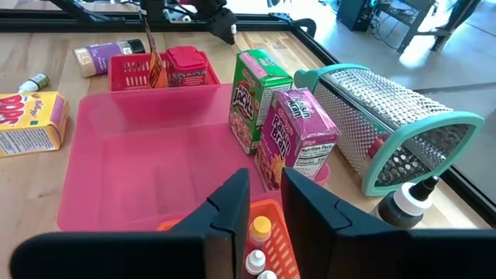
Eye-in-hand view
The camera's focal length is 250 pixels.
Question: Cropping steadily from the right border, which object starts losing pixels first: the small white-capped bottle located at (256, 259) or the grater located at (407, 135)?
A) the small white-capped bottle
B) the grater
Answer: B

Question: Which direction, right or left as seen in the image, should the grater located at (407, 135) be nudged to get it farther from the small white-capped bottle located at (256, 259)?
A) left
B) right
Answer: B

